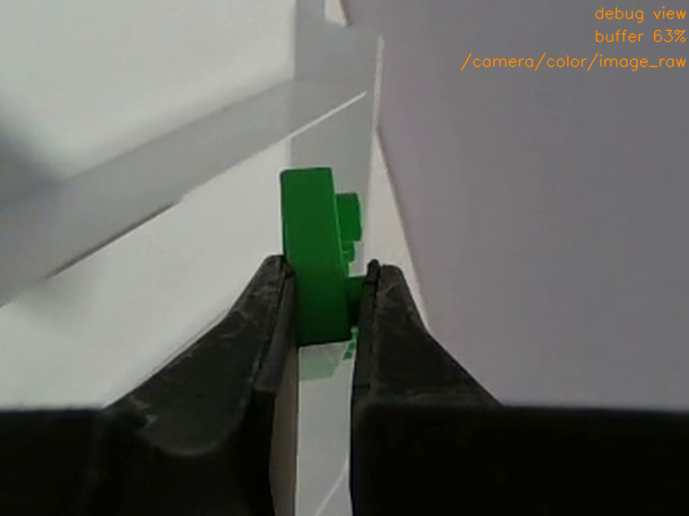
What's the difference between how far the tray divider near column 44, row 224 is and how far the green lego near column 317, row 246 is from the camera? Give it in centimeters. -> 4.9 centimetres
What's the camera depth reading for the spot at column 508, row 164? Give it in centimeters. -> 40.6 centimetres
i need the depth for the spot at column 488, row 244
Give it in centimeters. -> 49.0 centimetres
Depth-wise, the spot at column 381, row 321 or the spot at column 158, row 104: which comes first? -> the spot at column 381, row 321
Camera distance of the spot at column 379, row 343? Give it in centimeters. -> 10.0 centimetres
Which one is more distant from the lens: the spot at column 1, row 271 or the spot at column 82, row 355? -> the spot at column 82, row 355
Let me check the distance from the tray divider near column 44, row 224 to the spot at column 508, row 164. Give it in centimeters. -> 27.3 centimetres
